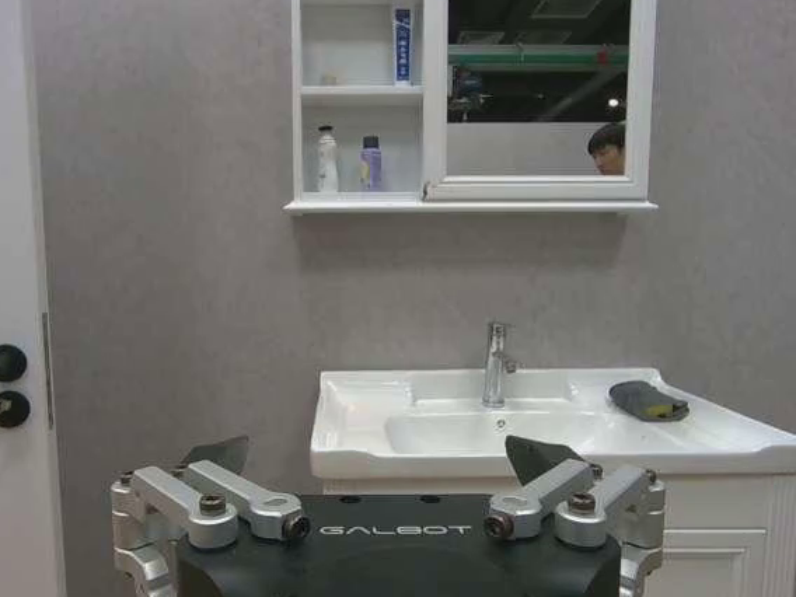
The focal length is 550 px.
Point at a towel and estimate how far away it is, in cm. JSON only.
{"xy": [648, 400], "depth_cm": 113.4}
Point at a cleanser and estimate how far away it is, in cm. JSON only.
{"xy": [327, 161], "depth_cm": 120.8}
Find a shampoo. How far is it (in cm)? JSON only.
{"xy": [373, 164], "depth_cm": 119.1}
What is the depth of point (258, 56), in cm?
125.6
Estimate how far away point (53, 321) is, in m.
1.223
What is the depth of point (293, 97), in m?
1.167
